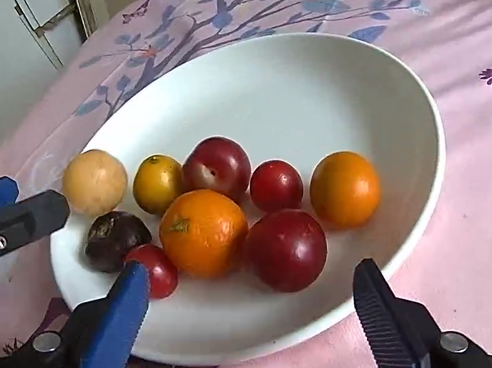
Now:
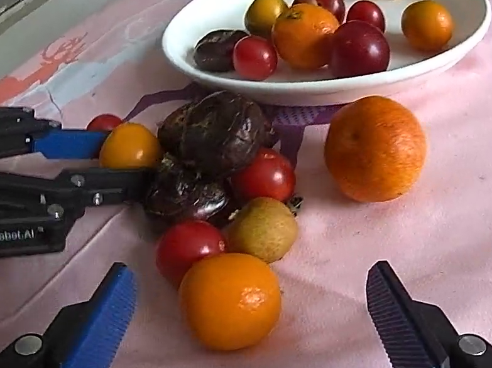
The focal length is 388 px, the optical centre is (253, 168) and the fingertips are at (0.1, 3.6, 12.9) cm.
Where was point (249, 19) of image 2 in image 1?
[139, 196]
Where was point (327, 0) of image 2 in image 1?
[224, 166]
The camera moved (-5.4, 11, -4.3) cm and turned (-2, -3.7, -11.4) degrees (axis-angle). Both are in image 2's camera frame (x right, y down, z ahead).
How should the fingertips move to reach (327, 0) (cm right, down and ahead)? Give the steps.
Match in image 1: (224, 166)
Lens distortion: too large to triangulate
Estimated depth ≈ 25.7 cm
Right of the camera ≈ 5.3 cm
Down from the camera ≈ -12.1 cm
From the fingertips = (right, down, depth) − fingertips = (5.3, -12.1, 25.7) − (0.1, 3.6, 12.9) = (5.2, -15.7, 12.8) cm
Between the fingers? no
